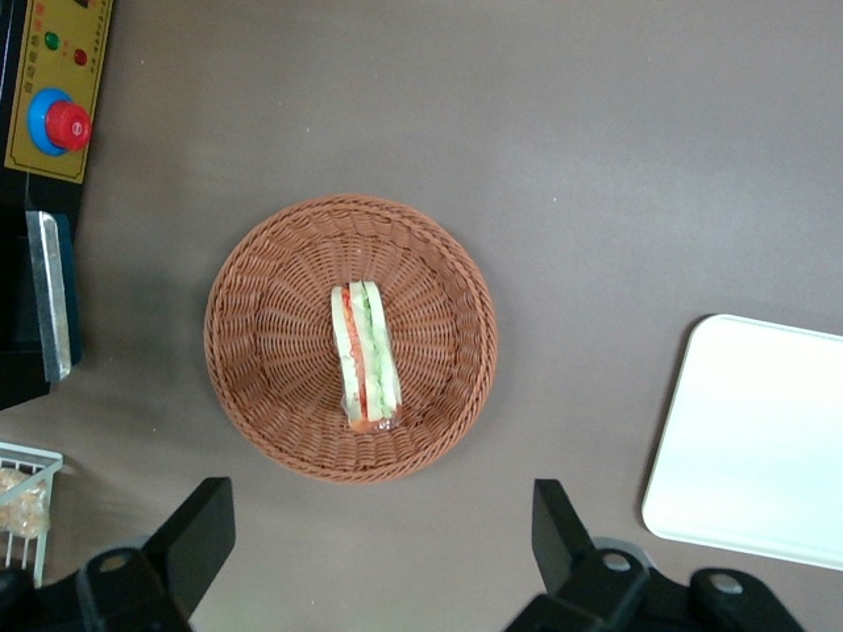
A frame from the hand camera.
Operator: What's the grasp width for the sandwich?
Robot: 1.9 in
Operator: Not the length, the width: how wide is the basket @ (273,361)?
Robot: 11.5 in
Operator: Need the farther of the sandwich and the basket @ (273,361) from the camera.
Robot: The basket
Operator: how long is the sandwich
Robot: 5.8 in
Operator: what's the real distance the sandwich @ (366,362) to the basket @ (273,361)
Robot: 5.6 in
